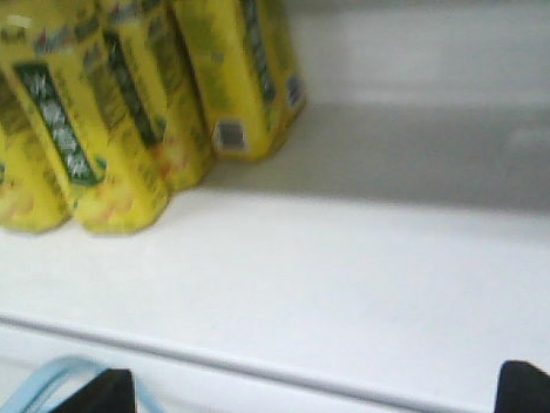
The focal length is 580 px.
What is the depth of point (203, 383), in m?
0.328
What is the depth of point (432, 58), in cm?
50.8
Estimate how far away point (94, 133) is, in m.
0.380
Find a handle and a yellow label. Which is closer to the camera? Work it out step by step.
Handle: pixel (20, 410), depth ≈ 28.9 cm
Yellow label: pixel (48, 47), depth ≈ 34.1 cm
Compare the depths: 28.9 < 34.1
Closer: handle
